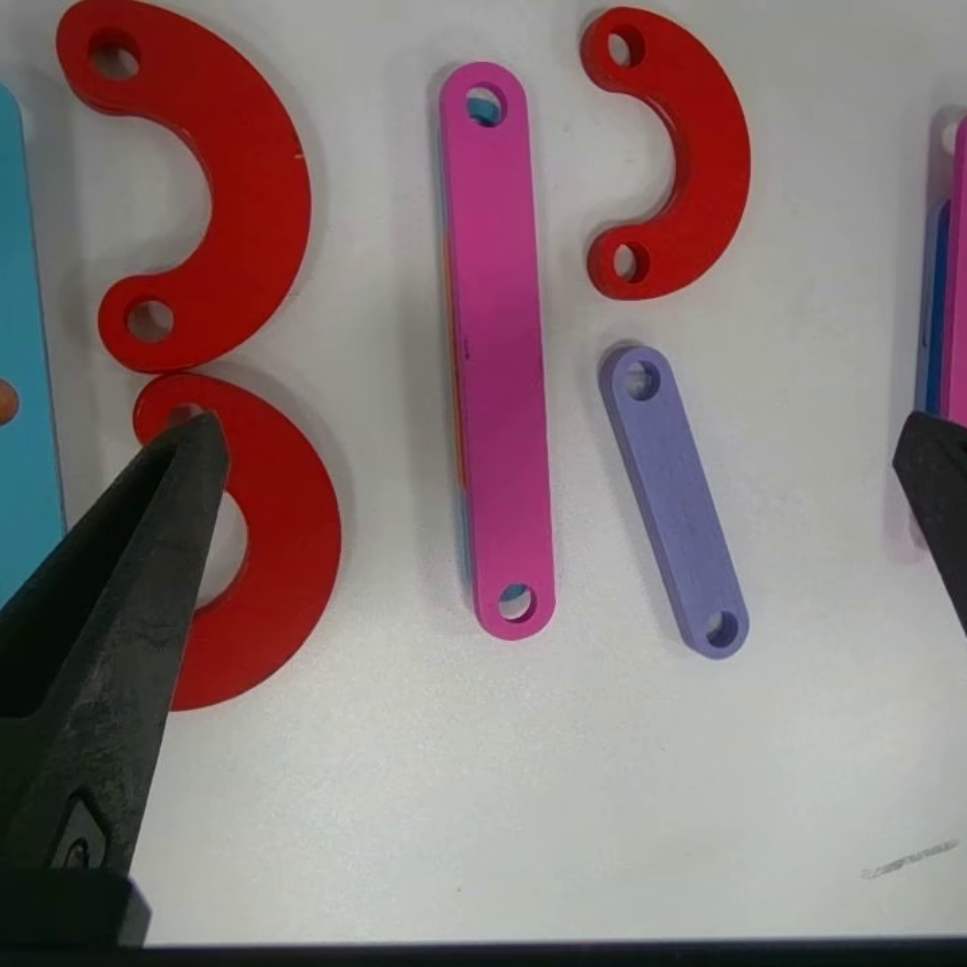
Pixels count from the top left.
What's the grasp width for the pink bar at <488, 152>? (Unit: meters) My estimate is 0.021 m.
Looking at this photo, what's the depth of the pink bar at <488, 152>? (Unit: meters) The camera is 0.195 m from the pink bar at <488, 152>.
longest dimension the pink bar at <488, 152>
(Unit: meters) 0.132 m or so.
